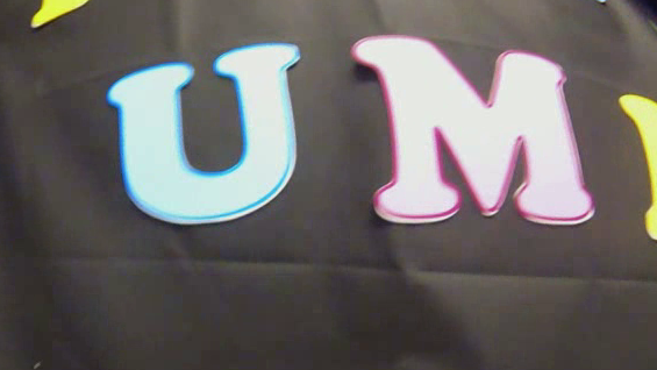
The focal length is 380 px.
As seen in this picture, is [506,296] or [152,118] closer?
[506,296]

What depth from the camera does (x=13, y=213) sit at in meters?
0.591

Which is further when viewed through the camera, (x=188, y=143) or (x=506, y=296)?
(x=188, y=143)

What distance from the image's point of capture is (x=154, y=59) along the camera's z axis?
60.0 centimetres

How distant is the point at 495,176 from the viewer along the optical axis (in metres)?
0.521

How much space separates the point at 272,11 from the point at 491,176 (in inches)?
17.58

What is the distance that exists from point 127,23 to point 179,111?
27.8cm

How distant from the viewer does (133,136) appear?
22.92 inches

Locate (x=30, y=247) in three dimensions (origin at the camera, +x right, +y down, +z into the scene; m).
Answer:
(-0.579, 0.110, 0.576)

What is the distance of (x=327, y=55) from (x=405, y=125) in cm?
16.9

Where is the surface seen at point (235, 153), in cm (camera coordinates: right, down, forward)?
(-13.5, -5.7, 56.2)

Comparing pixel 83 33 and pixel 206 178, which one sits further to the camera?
pixel 83 33

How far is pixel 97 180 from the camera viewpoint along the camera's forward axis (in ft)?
1.899

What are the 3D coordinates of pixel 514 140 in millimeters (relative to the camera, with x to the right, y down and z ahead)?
(285, -95, 526)

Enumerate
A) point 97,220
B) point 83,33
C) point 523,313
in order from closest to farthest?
point 523,313 → point 97,220 → point 83,33

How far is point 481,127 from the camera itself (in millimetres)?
533

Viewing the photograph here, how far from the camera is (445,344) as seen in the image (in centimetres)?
49.0

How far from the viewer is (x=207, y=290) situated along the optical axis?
21.05 inches

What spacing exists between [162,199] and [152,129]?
139 millimetres

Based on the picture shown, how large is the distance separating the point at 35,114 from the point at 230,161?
18.31 inches

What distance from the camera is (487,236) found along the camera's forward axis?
511 millimetres

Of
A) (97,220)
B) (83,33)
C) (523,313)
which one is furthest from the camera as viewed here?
(83,33)

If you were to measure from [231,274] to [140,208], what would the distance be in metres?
0.199
